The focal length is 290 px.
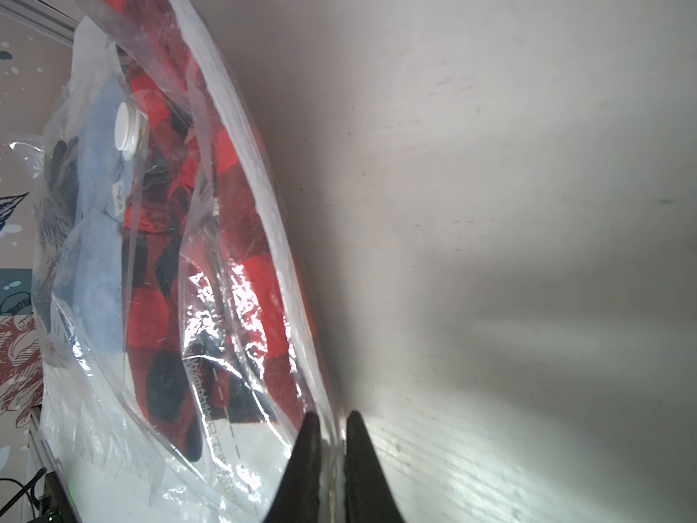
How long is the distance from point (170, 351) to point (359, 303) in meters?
0.11

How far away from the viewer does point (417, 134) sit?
0.436 ft

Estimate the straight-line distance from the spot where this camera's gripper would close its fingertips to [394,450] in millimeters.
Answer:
55

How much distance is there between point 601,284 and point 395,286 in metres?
0.07

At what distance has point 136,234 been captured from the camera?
0.17 meters

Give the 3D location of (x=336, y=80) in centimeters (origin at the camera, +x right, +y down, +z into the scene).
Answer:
(-0.7, -9.1, 15.8)

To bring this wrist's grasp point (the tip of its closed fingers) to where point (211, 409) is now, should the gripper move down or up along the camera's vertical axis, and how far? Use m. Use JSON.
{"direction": "down", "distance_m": 0.023}

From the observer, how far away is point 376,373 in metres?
0.14

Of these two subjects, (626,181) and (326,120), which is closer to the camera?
(626,181)

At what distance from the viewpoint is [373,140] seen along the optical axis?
0.14m

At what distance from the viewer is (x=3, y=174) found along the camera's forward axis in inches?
19.78

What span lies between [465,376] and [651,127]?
0.10 m

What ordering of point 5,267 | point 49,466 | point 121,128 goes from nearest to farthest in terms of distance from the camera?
point 121,128 < point 49,466 < point 5,267

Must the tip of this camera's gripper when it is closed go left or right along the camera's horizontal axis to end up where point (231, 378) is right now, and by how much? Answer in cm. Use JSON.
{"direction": "left", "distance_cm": 5.1}

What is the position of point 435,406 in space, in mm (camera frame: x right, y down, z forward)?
(36, 56, 125)

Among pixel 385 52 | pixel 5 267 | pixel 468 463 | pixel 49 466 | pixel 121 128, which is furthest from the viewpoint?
pixel 5 267

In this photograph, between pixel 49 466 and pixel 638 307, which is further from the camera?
pixel 49 466

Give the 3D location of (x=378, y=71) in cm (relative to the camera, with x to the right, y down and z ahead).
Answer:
(1.4, -8.7, 14.5)

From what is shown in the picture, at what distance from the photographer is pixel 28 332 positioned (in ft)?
1.78

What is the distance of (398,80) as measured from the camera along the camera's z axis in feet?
0.46

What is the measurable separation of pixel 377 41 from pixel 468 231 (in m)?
0.10

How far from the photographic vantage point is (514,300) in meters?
0.11

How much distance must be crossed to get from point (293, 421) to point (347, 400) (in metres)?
0.03

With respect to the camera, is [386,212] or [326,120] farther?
[326,120]

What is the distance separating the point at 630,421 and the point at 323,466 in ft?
0.31

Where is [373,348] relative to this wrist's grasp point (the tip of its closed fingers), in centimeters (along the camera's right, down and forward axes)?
(1.8, -1.2, 4.6)

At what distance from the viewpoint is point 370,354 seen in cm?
14.2
